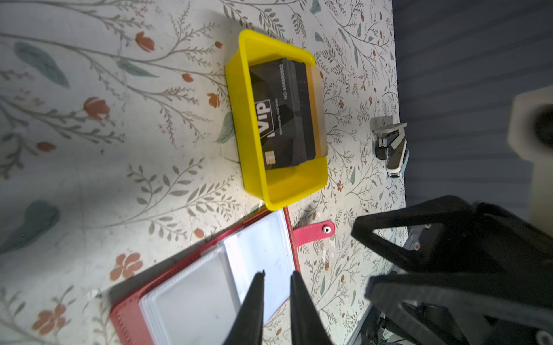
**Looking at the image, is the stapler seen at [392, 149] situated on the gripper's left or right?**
right

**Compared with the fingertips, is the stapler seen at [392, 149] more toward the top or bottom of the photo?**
top

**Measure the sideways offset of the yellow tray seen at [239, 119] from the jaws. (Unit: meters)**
0.030 m left

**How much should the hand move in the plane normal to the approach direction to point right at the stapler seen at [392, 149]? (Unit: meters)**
0.251 m right, 0.058 m down

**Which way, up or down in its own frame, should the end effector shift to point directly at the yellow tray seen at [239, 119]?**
up

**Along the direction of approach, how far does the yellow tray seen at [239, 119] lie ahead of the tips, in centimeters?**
approx. 10.2 cm

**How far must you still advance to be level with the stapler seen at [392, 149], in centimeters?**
approx. 32.8 cm

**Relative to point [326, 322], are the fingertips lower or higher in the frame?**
higher

